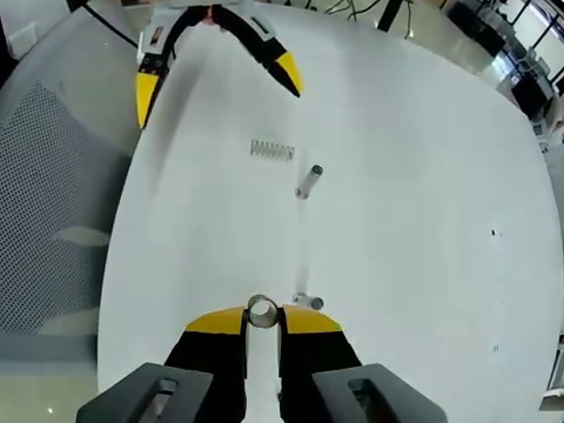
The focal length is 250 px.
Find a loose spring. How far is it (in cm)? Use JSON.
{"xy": [273, 150], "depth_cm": 29.8}
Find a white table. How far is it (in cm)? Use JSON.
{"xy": [421, 181], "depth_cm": 30.4}
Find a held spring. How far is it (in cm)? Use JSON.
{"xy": [263, 310], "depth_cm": 12.7}
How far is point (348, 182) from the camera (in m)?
0.292
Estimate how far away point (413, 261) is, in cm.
26.3
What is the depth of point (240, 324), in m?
0.091
